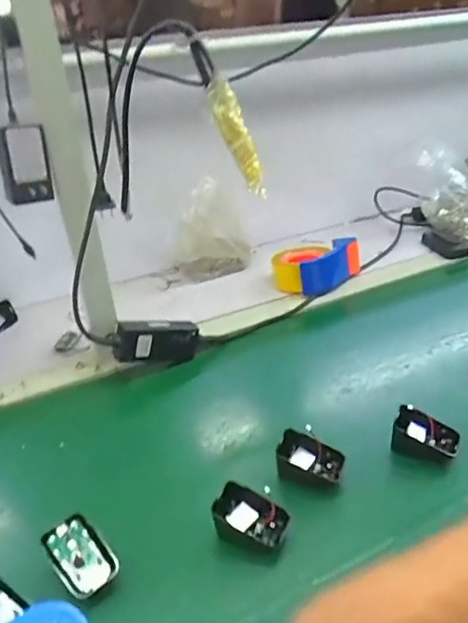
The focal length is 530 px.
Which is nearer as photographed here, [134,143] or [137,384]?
[137,384]

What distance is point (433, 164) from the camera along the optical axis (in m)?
1.09

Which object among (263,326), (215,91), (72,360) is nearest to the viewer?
(215,91)

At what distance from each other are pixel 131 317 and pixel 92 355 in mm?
164

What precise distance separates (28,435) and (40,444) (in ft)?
0.06

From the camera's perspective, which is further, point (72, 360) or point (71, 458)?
point (72, 360)

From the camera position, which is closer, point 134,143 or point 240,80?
point 134,143

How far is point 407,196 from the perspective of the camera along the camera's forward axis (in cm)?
118.2

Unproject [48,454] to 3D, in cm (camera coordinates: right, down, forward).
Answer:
(-21.7, 16.7, 61.7)

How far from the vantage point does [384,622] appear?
9.96 inches

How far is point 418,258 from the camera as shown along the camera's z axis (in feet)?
3.26

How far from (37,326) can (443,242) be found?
0.76 metres

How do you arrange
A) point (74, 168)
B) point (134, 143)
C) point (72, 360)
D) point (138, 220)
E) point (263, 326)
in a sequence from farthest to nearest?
1. point (138, 220)
2. point (134, 143)
3. point (263, 326)
4. point (72, 360)
5. point (74, 168)

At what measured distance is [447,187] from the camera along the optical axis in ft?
3.63

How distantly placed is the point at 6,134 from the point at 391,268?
66.6cm

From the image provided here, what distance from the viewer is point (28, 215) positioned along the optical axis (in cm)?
84.5

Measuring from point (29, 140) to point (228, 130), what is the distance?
0.37 m

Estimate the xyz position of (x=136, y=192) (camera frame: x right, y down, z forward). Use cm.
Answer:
(-19.8, -24.3, 108.0)

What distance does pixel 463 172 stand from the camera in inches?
43.62

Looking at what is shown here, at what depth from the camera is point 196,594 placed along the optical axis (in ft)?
1.96

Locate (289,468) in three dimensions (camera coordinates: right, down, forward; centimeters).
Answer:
(5.6, 16.0, 53.3)

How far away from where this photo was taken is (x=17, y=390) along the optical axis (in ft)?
2.34

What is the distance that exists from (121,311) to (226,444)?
364 millimetres
